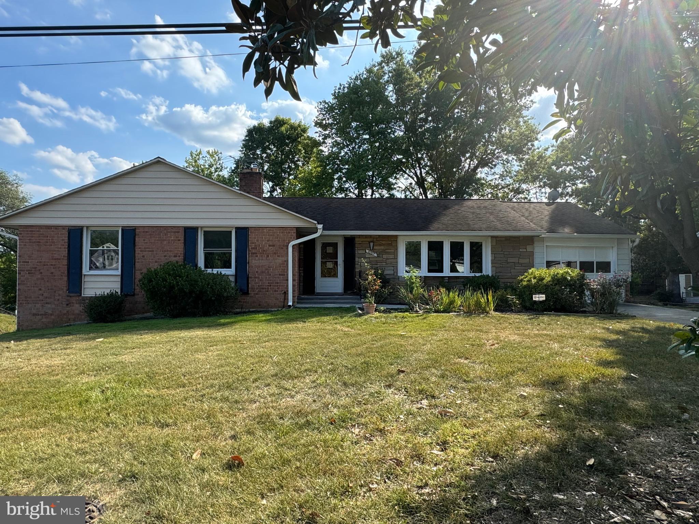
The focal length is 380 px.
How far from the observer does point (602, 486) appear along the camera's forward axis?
2258 millimetres

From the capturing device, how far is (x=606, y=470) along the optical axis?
7.97ft

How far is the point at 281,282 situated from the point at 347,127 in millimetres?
17473

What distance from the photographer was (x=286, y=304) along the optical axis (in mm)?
11984

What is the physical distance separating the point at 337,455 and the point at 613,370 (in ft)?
12.5

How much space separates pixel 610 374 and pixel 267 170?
32480mm

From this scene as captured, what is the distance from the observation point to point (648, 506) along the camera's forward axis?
82.4 inches

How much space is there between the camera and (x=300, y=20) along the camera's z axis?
2432 mm

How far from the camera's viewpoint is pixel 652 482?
232 centimetres

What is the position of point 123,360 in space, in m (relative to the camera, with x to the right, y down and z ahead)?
(-3.17, 1.38, 5.30)

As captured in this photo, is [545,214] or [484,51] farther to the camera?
[545,214]

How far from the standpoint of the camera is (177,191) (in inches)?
458

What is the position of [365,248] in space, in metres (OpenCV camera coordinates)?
(0.60, -0.51, 14.33)

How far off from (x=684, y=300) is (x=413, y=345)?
19662 millimetres

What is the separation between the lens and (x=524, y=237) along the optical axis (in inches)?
576

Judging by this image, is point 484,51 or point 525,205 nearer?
point 484,51

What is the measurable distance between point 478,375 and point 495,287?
9577mm

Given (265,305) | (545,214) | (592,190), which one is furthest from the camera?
(592,190)

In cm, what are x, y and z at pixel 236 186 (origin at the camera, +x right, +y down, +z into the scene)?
(-934, -626, 3134)

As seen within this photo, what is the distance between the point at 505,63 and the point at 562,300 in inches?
365

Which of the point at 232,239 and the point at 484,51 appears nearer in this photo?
the point at 484,51

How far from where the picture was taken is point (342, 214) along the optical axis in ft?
51.0

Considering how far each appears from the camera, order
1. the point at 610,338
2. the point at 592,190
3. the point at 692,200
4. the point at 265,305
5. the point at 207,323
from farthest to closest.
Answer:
the point at 592,190
the point at 265,305
the point at 207,323
the point at 610,338
the point at 692,200
